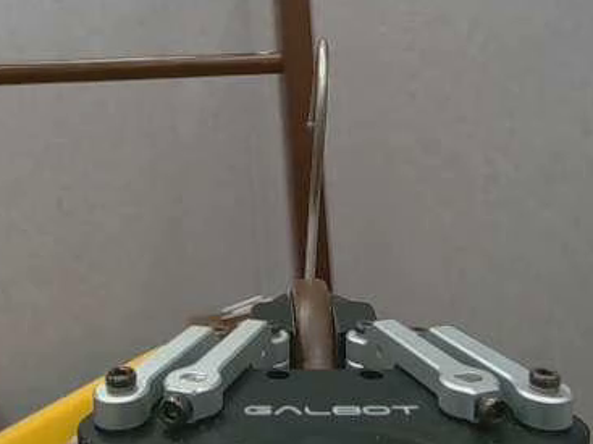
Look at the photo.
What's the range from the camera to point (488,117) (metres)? 1.17 m
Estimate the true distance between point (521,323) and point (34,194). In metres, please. 1.24 m
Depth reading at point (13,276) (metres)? 1.66 m
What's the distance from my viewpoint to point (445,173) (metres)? 1.28 m
